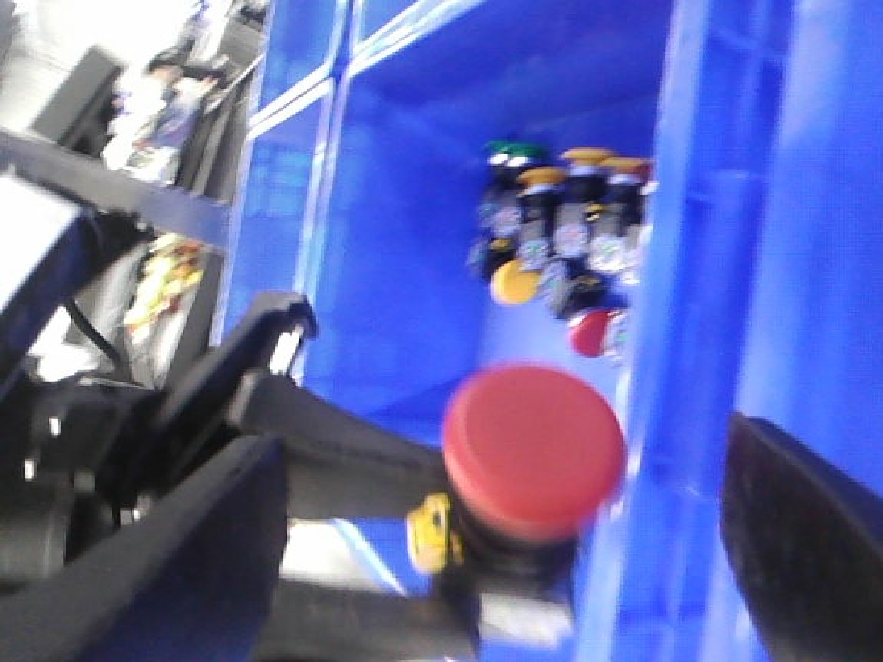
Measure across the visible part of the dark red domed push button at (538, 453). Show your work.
Actual size ~ 3.4 cm
Edge pixels: (444, 453), (624, 453)
Apparent size = 624 - 444 = 180 px
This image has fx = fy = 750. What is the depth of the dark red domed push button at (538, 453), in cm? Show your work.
Depth = focal length * actual size / apparent size = 750 * 3.4 / 180 = 14.2 cm
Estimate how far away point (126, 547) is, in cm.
8.2
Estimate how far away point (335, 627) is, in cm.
16.9
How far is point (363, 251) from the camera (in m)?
0.599
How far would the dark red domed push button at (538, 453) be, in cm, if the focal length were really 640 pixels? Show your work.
Depth = focal length * actual size / apparent size = 640 * 3.4 / 180 = 12.1 cm
